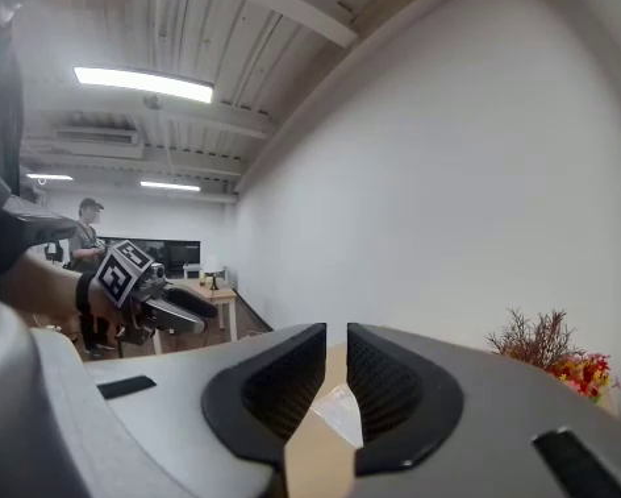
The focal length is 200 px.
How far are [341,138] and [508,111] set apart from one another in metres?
1.134

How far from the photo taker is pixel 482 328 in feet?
2.023

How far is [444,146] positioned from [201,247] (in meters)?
5.331

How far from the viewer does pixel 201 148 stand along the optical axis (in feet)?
11.010

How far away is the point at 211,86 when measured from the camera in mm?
1177

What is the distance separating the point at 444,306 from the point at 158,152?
472.0 centimetres

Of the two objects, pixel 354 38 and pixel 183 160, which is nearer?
pixel 354 38

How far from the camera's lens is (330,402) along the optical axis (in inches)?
20.69

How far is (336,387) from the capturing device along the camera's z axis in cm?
59.3

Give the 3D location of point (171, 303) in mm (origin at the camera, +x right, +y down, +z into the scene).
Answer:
(-224, 93, 296)

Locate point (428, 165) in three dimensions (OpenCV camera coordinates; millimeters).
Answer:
(575, -401, 809)

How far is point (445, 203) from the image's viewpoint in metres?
0.754

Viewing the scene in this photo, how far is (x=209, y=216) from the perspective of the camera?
4933 millimetres

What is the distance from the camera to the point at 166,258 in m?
4.277

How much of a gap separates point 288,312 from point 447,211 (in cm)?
183.3

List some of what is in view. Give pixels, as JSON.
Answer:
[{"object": "bag", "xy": [338, 407]}]

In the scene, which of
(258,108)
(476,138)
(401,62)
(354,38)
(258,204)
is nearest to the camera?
(476,138)

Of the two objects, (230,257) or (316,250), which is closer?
(316,250)
